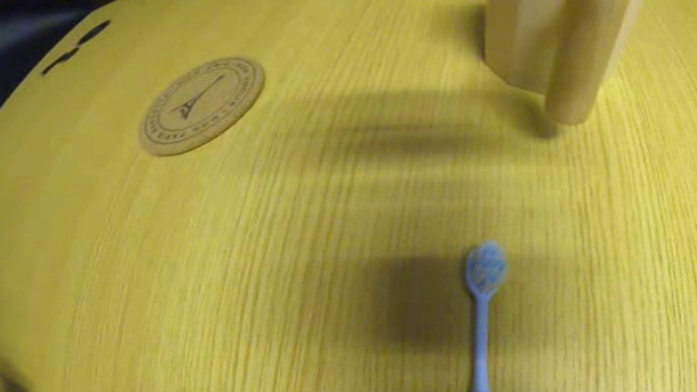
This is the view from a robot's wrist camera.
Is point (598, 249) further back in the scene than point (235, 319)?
No

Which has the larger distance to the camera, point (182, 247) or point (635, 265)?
Point (182, 247)

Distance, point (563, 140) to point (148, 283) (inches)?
About 8.5 in

